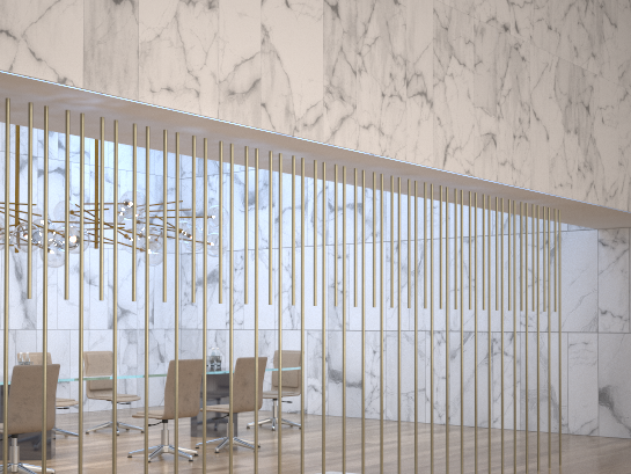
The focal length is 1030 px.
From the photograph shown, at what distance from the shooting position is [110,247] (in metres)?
15.7

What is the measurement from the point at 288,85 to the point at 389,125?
1.14 m

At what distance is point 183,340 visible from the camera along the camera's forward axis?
55.2 ft

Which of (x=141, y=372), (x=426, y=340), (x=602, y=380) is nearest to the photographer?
(x=141, y=372)

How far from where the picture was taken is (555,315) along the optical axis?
13.1 meters

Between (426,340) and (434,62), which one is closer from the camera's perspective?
(434,62)

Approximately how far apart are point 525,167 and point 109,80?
473 cm

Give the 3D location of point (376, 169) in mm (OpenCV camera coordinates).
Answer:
(453, -499, 7819)

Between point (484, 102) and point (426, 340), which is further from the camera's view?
point (426, 340)

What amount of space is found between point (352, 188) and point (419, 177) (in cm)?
676

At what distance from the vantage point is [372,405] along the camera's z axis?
1456cm

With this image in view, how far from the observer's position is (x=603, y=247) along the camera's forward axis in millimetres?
12775

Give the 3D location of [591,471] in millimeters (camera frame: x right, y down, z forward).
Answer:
(2528, 2158, 9614)

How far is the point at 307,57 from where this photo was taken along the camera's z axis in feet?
21.5

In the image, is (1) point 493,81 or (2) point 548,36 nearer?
(1) point 493,81

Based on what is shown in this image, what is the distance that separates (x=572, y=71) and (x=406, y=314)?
529cm

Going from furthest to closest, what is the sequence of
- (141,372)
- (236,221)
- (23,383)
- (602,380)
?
1. (236,221)
2. (602,380)
3. (141,372)
4. (23,383)

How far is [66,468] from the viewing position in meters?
9.19

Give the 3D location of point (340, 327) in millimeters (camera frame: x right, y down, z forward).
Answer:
(367, 1314, 14969)

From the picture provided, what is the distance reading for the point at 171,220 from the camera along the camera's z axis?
663 inches

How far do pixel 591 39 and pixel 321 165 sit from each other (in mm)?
3940

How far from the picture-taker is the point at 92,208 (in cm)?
1546

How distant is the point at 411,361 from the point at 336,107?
26.1 feet
